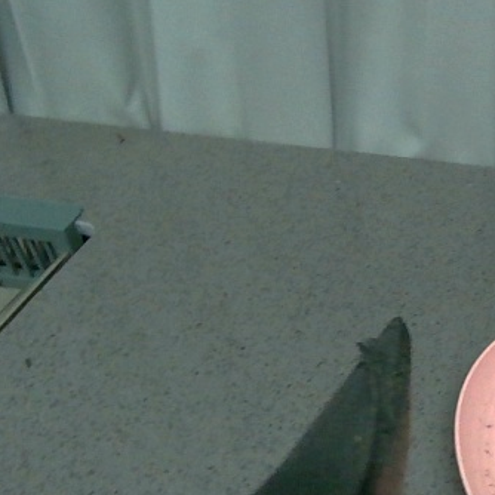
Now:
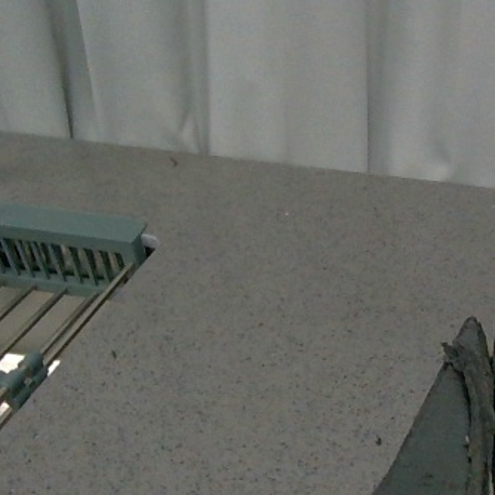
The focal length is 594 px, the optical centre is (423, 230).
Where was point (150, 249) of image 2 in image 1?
[85, 237]
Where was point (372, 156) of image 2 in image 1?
[338, 130]
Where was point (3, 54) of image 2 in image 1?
out of view
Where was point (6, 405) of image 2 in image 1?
out of view
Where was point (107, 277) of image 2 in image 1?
[42, 268]
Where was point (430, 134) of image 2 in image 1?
[399, 105]
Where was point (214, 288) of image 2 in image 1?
[150, 282]
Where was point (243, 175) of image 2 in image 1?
[196, 153]
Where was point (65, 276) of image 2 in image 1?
out of view
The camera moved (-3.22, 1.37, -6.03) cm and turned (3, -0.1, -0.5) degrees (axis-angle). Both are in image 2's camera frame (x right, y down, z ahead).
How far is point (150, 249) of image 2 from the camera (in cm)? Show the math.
In image 1: (85, 237)
Lens distortion: small
With the camera's turn undone = (85, 237) rotated by (-3, 0.1, 0.5) degrees = (86, 265)
Parallax in x = 86 - 150 = -64 px
Pixels from centre = 86 - 423 = -337 px
Depth = (focal length × move right - pixels from centre × move ahead) / parallax = (594 × (-3.22) - (-337) × (-6.03)) / (-64) = (-1912.68 - 2032.11) / (-64) = -3944.79 / (-64) = 61.6 cm
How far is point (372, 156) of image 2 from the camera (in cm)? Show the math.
In image 1: (338, 130)
Lens distortion: small
With the camera's turn undone = (338, 130) rotated by (-3, 0.1, 0.5) degrees = (340, 161)
Parallax in x = 340 - 372 = -32 px
Pixels from centre = 340 - 423 = -83 px
Depth = (focal length × move right - pixels from centre × move ahead) / parallax = (594 × (-3.22) - (-83) × (-6.03)) / (-32) = (-1912.68 - 500.49) / (-32) = -2413.17 / (-32) = 75.4 cm
